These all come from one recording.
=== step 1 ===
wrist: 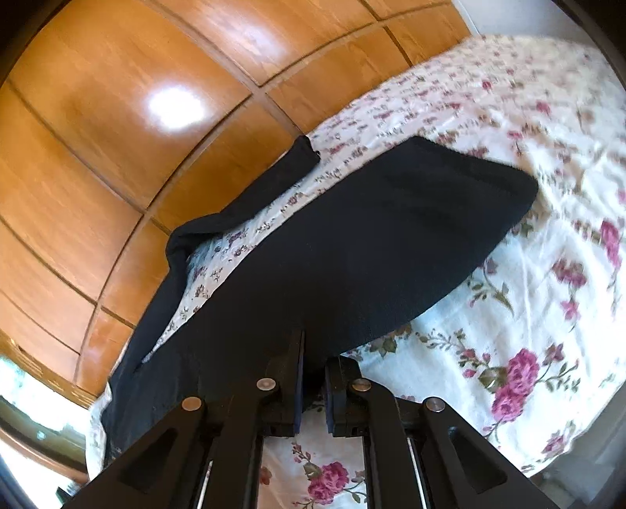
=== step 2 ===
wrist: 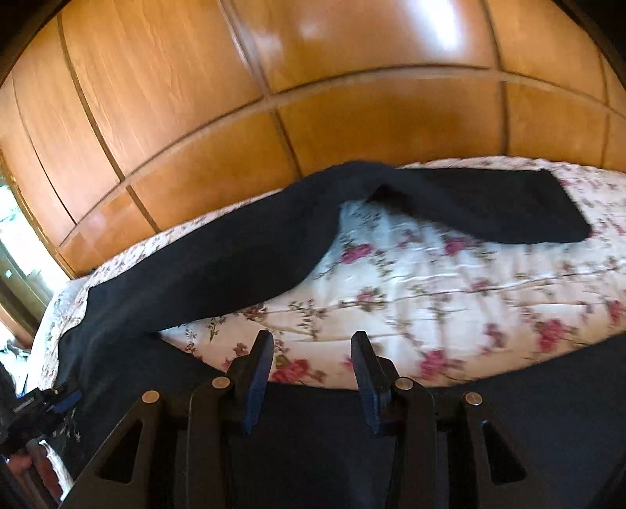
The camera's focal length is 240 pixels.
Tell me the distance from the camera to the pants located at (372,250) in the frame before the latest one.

13.4cm.

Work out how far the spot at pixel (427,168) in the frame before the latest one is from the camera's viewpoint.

15.0cm.

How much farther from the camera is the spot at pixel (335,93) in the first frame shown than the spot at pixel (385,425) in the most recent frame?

39.0cm.

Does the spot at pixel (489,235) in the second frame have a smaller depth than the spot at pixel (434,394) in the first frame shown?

No.

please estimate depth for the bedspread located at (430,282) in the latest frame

16.4cm.

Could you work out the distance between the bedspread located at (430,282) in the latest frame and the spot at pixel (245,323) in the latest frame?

15.4cm.

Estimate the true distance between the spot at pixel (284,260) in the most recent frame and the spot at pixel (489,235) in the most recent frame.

18.3cm.

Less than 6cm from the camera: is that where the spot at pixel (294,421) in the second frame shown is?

No.

